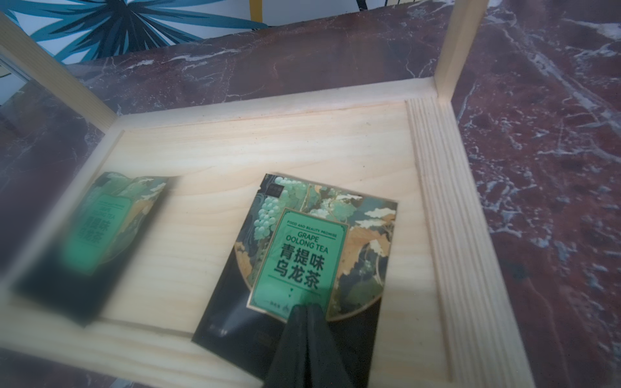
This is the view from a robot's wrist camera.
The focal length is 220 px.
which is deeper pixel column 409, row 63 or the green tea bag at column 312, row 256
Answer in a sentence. Checking pixel column 409, row 63 against the green tea bag at column 312, row 256, the farther from the camera turns out to be pixel column 409, row 63.
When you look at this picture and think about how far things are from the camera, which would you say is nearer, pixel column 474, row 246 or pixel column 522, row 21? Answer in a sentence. Of pixel column 522, row 21 and pixel column 474, row 246, the one nearer the lens is pixel column 474, row 246.
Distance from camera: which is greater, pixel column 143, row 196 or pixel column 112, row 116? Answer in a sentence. Of pixel column 143, row 196 and pixel column 112, row 116, the one farther from the camera is pixel column 112, row 116.
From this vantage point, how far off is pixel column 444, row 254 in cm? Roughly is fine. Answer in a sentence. The depth at pixel column 444, row 254 is 10 centimetres.
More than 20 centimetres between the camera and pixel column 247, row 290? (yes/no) no
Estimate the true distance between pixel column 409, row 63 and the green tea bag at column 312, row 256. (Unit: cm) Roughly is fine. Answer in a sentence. The estimated distance from the green tea bag at column 312, row 256 to pixel column 409, row 63 is 19 centimetres.
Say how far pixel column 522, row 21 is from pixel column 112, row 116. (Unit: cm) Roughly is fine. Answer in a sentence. Measured point to point, pixel column 522, row 21 and pixel column 112, row 116 are 40 centimetres apart.
